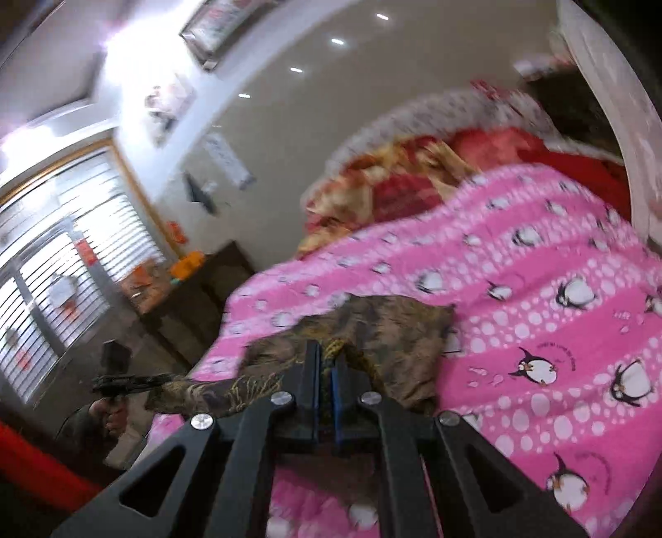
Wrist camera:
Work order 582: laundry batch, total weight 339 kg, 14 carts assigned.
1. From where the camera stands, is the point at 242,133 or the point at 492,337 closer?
point at 492,337
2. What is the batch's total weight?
339 kg
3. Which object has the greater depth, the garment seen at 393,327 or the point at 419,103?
point at 419,103
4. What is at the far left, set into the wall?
It is a window with horizontal bars or slats.
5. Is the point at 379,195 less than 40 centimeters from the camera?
no
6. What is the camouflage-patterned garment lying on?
It is lying on a pink sheet with a penguin print.
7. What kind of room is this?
A bedroom
